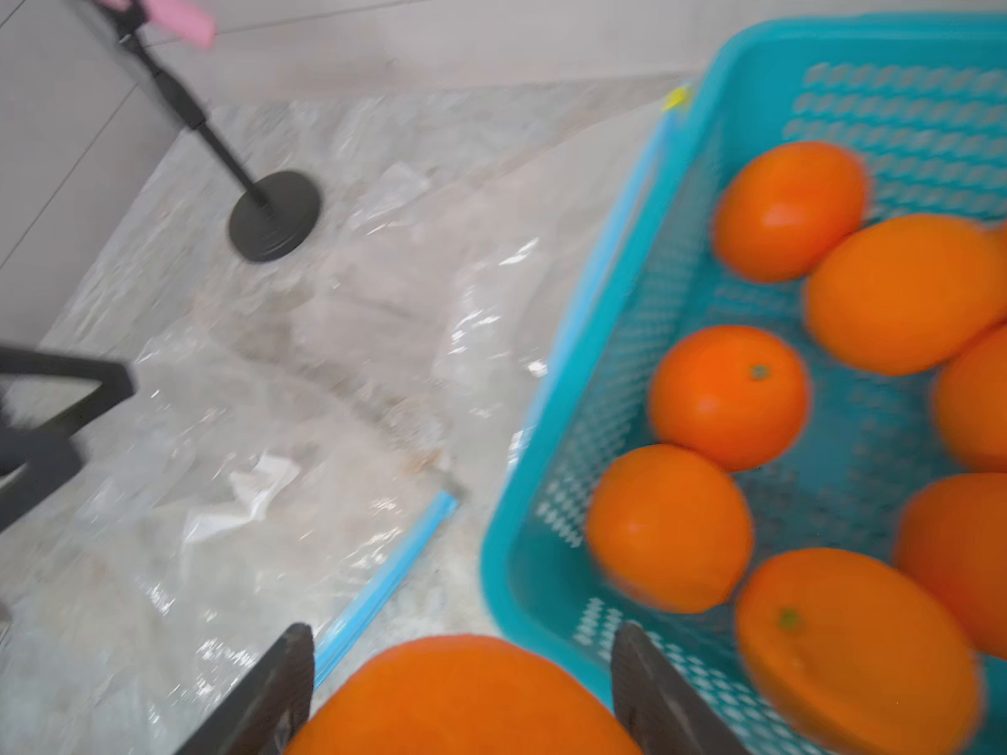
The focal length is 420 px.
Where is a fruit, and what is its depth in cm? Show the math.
Position in the image: (668, 517)
Edges: (637, 600), (703, 458)
Size in the image = √((703 − 637)² + (600 − 458)²) = 157 px
Real size ≈ 7.4 cm
Depth = focal length × real size / size in the image = 420 × 7.4 / 157 = 19.8 cm
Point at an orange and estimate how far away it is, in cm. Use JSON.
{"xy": [731, 381], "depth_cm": 21.8}
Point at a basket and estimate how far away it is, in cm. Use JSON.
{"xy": [950, 98], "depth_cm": 22.8}
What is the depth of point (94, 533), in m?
0.400
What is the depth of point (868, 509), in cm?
23.7
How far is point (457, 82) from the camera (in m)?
0.491
